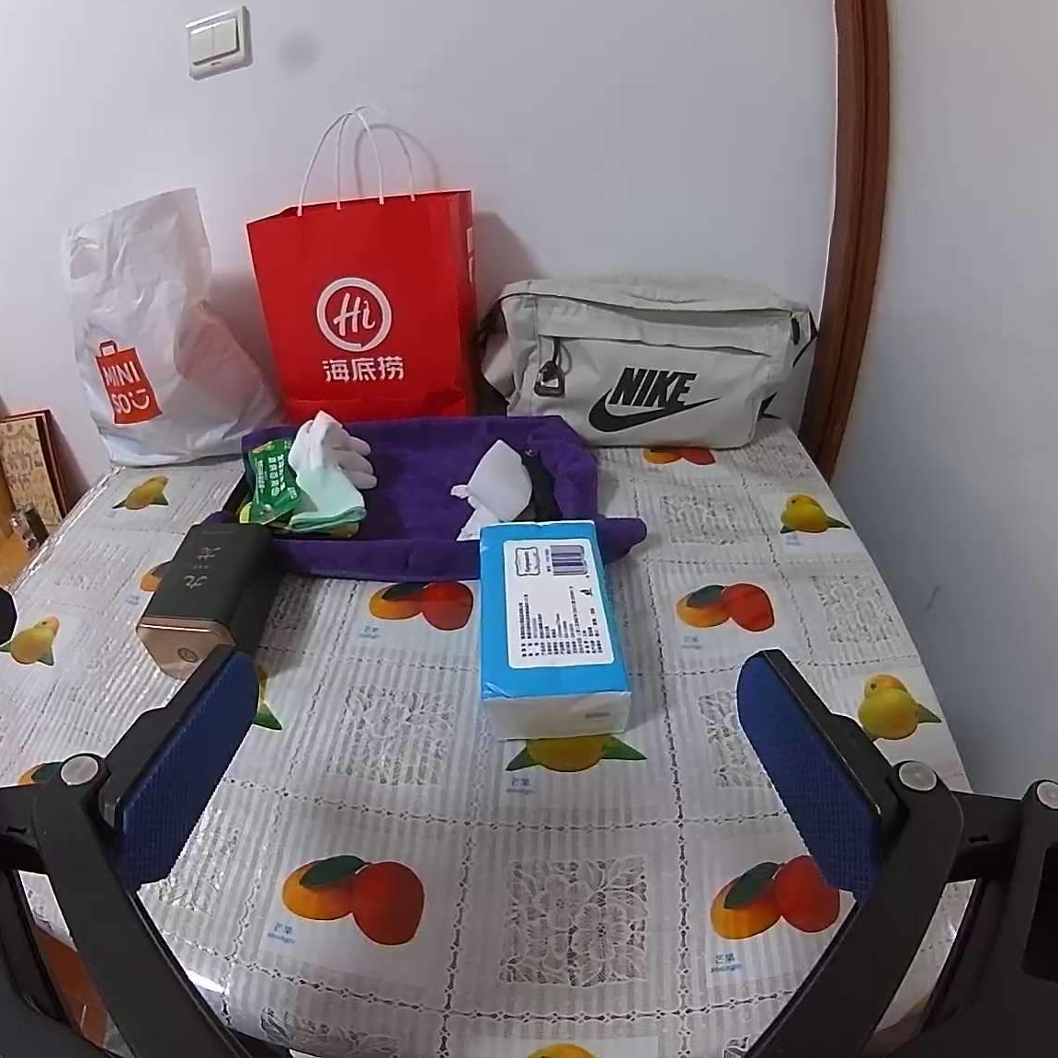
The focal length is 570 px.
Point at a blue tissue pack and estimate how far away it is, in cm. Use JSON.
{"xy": [556, 677], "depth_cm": 32.1}
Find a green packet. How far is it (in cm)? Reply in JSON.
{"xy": [275, 483], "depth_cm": 50.8}
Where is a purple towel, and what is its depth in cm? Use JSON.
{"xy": [413, 516], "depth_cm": 53.5}
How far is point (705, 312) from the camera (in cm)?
57.2
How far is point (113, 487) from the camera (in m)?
0.602
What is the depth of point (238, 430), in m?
0.625
